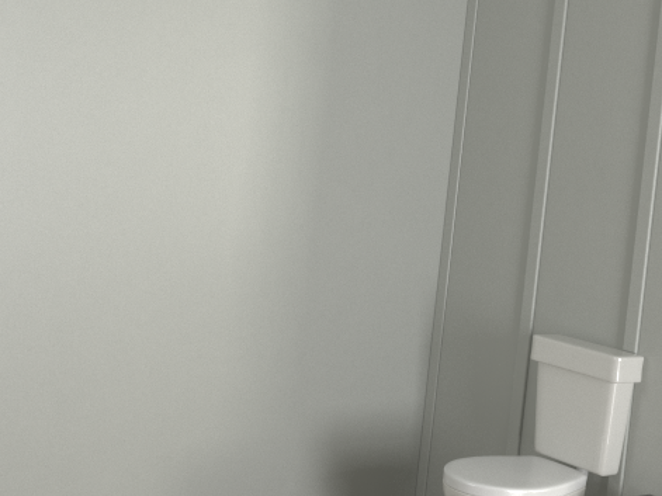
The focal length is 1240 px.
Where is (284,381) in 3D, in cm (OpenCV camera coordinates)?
(-14, 41, 384)

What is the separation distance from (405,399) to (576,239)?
2.77ft

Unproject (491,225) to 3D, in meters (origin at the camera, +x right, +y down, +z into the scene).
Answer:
(0.52, -0.07, 4.00)

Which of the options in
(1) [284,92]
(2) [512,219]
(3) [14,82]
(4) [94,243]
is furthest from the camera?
(2) [512,219]

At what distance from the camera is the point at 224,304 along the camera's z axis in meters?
3.66

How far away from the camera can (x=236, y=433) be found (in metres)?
3.76

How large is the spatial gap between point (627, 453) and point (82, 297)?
1588 millimetres

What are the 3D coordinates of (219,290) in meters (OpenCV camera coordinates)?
(-0.32, 0.12, 3.64)

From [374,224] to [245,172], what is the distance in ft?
1.76

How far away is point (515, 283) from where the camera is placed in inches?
154

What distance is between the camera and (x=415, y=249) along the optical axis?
410 cm

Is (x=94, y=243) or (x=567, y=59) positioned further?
(x=567, y=59)

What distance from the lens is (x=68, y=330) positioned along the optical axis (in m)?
3.36

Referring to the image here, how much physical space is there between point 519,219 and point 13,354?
5.23 feet

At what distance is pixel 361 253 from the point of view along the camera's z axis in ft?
13.0

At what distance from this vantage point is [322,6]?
3.72 meters

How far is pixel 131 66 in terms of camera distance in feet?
11.0

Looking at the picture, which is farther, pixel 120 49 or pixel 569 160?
pixel 569 160

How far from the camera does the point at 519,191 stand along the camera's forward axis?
3.90 m

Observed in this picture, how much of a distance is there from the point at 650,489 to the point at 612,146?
97cm

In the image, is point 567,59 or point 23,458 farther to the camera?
point 567,59

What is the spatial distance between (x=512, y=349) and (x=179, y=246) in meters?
1.12

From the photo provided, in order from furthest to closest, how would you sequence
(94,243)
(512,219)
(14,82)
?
(512,219), (94,243), (14,82)
